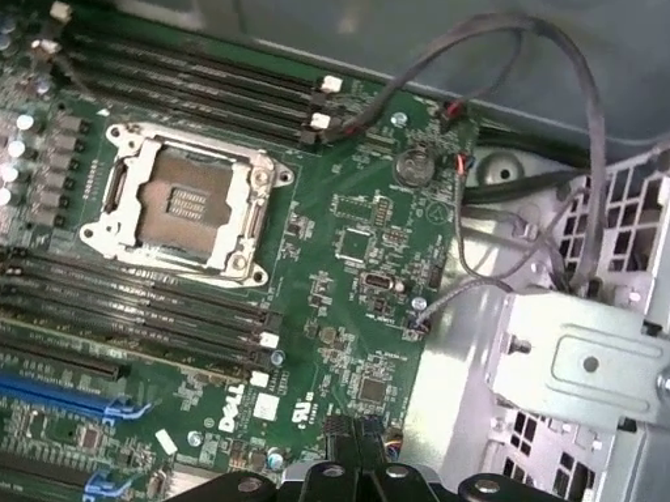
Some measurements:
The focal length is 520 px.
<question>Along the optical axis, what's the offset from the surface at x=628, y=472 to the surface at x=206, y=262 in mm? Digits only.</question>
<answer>64</answer>
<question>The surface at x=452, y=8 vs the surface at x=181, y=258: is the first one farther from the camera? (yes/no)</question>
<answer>No</answer>
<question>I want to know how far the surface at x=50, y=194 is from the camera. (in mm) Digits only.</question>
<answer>268</answer>
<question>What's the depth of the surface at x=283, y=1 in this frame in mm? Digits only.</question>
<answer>234</answer>
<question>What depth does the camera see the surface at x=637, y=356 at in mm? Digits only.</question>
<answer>207</answer>
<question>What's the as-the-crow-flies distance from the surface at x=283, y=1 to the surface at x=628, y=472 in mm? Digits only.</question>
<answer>249</answer>
